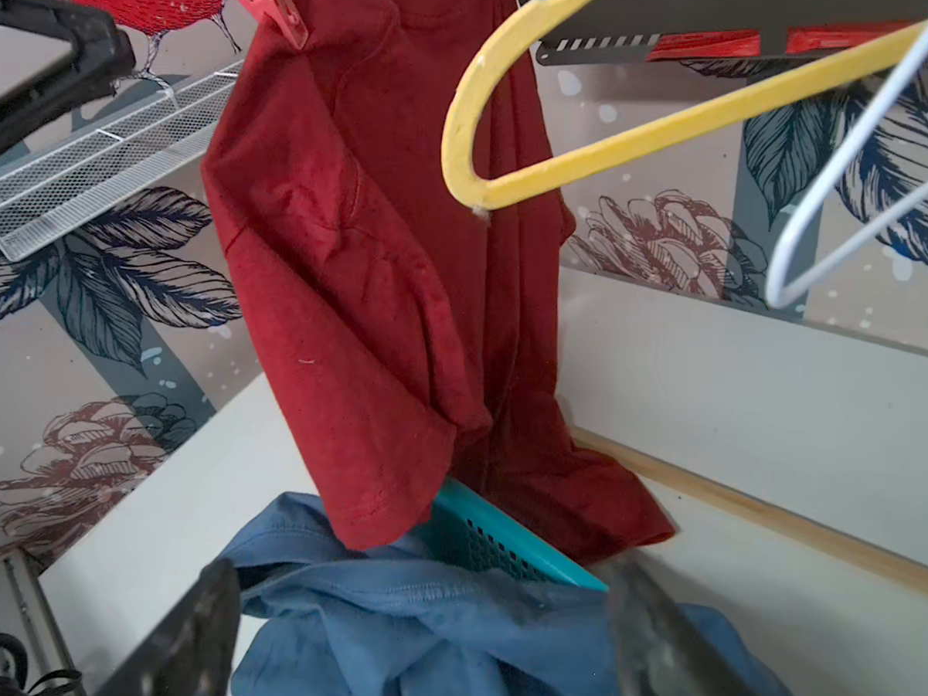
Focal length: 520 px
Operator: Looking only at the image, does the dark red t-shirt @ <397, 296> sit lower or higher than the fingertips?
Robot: Higher.
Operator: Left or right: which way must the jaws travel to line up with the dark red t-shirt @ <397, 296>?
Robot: Left.
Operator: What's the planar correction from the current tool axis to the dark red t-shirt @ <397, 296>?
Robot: Left by 1 cm / down by 5 cm.
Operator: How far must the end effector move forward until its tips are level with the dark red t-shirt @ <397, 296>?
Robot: 20 cm.
